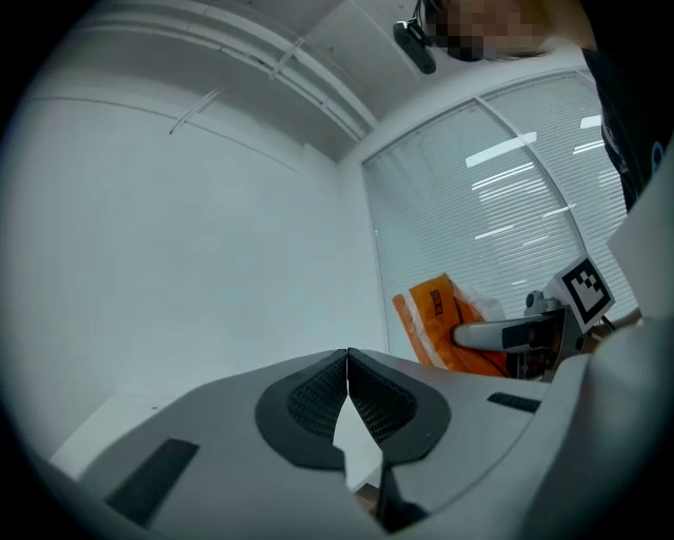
1. how much behind the spot at pixel (407, 203) is the spot at pixel (326, 213)
30.8 centimeters
2. Let me know the depth of the spot at pixel (259, 315).
75.2 centimeters
3. Does the spot at pixel (456, 229) appear closer to the camera than the spot at pixel (280, 214) in this picture?
Yes
4. What's the depth of the spot at pixel (256, 189) in this frame?
92.5 centimeters
5. What's the distance between the spot at pixel (456, 229) and the spot at pixel (259, 315)?
119.3 centimeters
6. Give me the depth of the spot at pixel (457, 148).
79.8 centimeters
